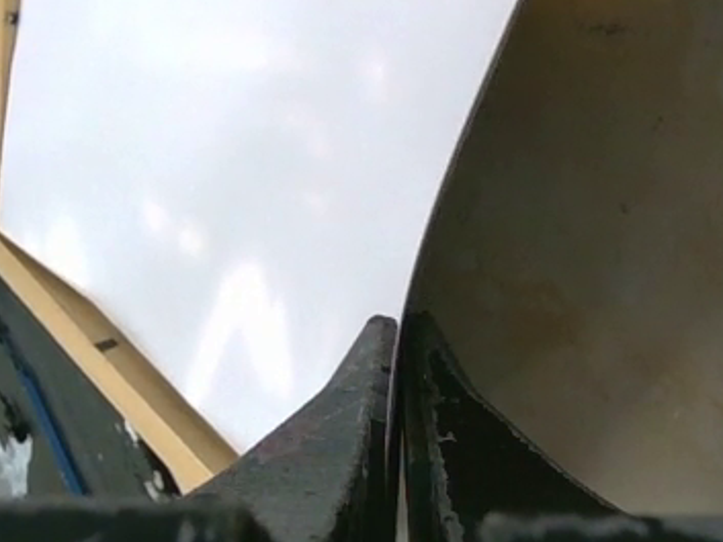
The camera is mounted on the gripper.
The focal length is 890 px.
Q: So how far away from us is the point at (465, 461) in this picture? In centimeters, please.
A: About 8.7 cm.
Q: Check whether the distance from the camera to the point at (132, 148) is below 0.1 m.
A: no
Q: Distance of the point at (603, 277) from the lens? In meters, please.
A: Estimated at 0.170 m.
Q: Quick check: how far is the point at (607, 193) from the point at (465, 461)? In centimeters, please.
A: My estimate is 9.2 cm.
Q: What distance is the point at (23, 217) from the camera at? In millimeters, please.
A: I'd say 347 mm.
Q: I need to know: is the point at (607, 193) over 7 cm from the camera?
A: yes
